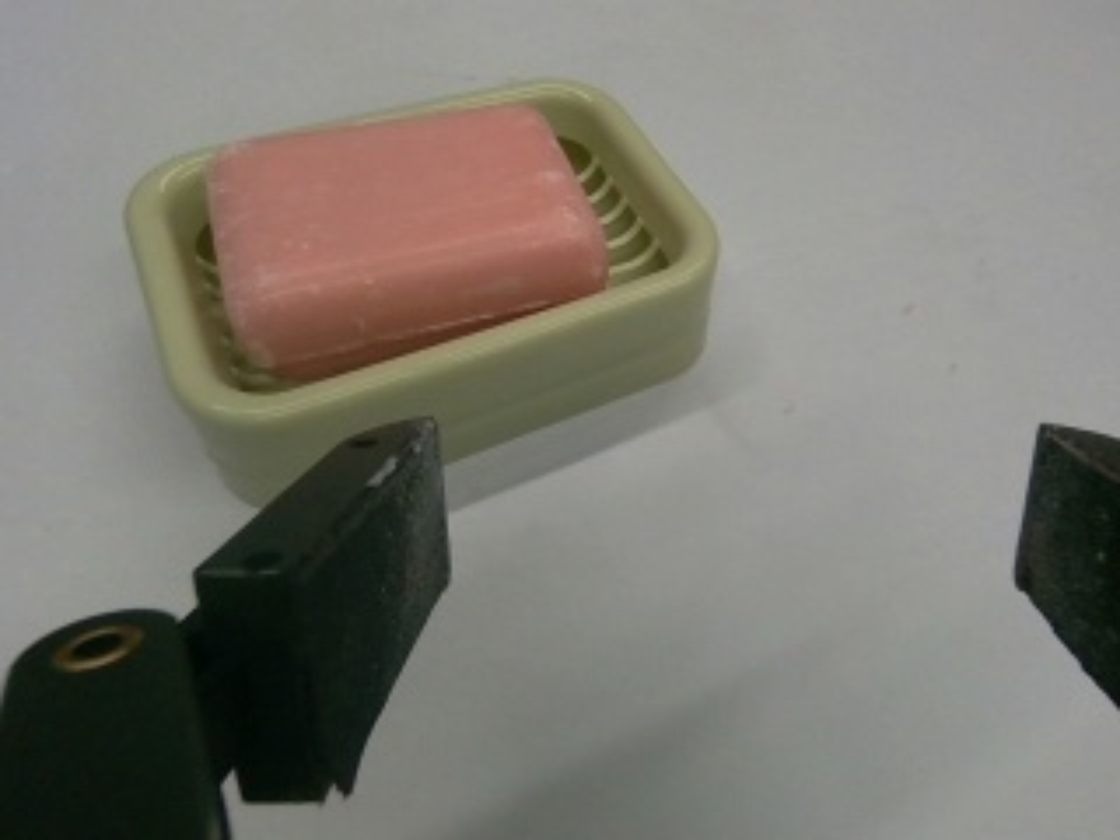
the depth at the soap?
The depth is 15.3 cm.
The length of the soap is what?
7.4 cm, roughly.
